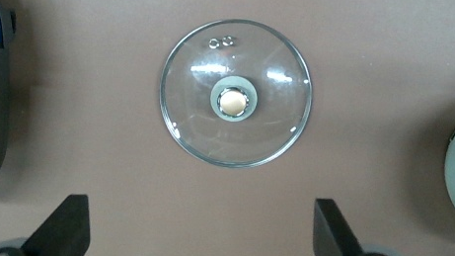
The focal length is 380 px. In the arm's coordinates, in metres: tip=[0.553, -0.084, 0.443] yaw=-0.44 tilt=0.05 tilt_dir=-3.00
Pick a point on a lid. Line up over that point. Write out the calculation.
Lid: at (235, 92)
Going straight down, the gripper lands at: (230, 85)
Error right in the image ≈ 0.007 m
Error up in the image ≈ -0.008 m
Image right, in the arm's axes = (cos(yaw), sin(yaw)) = (cos(-0.44), sin(-0.44)) = (0.905, -0.426)
Image up, in the arm's axes = (-sin(yaw), cos(yaw)) = (0.426, 0.905)
Move = error right * image right + error up * image up = 0.007 * (0.905, -0.426) + (-0.008) * (0.426, 0.905) = (0.003, -0.010) m
Target = tip + move = (0.553, -0.084) + (0.003, -0.010) = (0.556, -0.094) m
Length of the move = sqrt(0.003^2 + (-0.010)^2) = 0.010 m
Lined up to begin with (within 0.02 m)? 0.010 < 0.02, so yes
